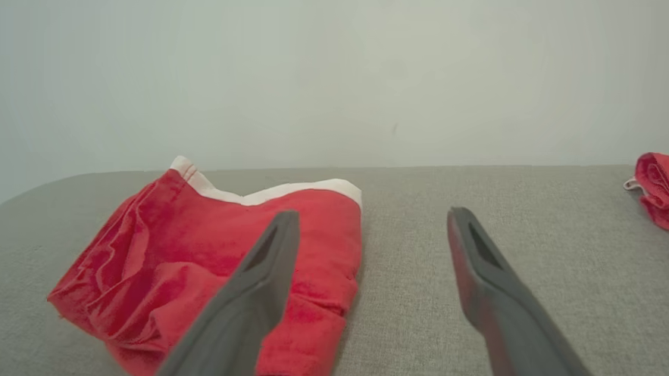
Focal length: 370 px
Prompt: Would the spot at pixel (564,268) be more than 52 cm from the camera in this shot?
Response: No.

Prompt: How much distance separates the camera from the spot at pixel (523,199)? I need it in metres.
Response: That's 0.337 m.

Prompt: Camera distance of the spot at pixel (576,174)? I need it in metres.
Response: About 0.372 m.

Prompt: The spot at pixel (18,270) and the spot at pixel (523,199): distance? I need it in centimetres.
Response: I get 45.4 cm.

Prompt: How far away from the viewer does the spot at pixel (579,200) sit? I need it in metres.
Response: Depth: 0.319 m.

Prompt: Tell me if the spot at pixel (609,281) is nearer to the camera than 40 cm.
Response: Yes.

